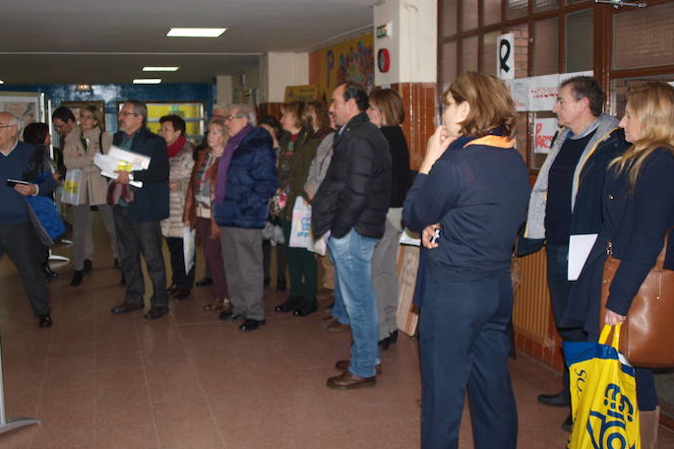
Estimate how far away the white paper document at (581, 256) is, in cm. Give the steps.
Opposite edges: (590, 234), (568, 280)
Actual span ≈ 22.4 cm
Span in the image = sqrt((590 - 568)^2 + (280 - 234)^2) = 51 px
Focal length ≈ 710 px
Depth = focal length * actual span / span in the image = 710 * 22.4 / 51 = 311.8 cm
